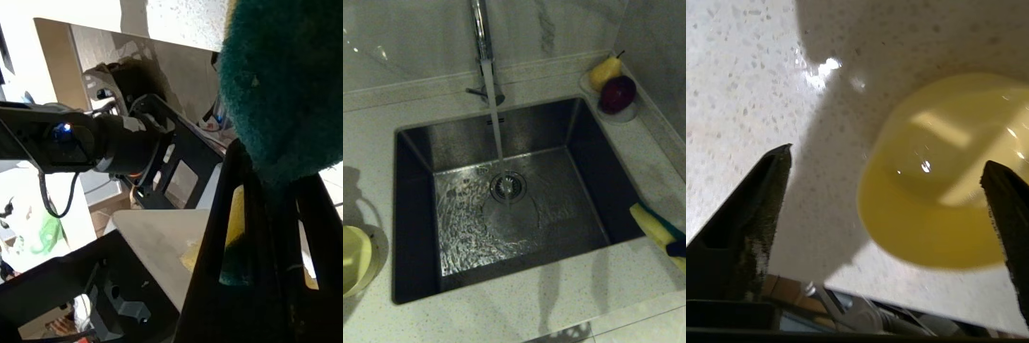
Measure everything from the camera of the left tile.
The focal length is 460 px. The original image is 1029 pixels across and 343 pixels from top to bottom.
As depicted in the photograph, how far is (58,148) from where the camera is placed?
23.03 inches

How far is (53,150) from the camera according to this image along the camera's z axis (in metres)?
0.581

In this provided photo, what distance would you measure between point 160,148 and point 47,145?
0.165 meters

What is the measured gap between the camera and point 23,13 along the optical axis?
111.7cm

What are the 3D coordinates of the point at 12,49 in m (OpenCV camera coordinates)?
(-0.453, -0.354, 1.364)

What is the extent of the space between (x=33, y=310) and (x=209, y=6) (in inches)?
12.52

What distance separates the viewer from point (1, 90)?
58.54 inches

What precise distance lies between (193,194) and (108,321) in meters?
0.344

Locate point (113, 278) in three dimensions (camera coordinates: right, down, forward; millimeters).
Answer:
(-38, 72, 316)

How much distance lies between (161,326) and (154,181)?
41.8 cm

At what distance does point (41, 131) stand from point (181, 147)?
0.194 m

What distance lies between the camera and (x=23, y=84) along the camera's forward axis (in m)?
1.403

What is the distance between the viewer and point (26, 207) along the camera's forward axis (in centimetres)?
170.7

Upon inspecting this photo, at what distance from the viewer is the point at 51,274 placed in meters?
0.322

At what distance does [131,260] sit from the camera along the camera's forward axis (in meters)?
0.322

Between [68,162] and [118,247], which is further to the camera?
[68,162]

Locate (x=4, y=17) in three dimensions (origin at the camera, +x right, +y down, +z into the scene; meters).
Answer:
(-0.454, -0.425, 1.302)

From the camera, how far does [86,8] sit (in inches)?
29.36

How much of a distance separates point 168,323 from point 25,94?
1.247 metres
